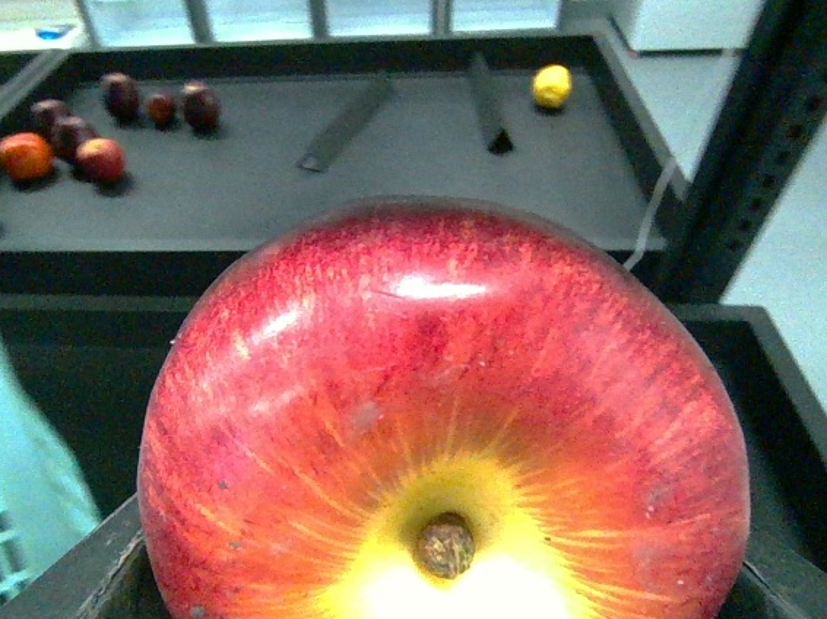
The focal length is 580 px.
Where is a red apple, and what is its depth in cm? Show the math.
Pixel: (444, 456)
Edge pixels: (142, 445), (744, 445)
Span in the image = 744 - 142 = 602 px
True span: about 6.7 cm
Depth = focal length * true span / span in the image = 580 * 6.7 / 602 = 6.5 cm
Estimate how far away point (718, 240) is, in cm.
60.3
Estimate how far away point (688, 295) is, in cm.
66.6
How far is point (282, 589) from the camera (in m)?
0.061
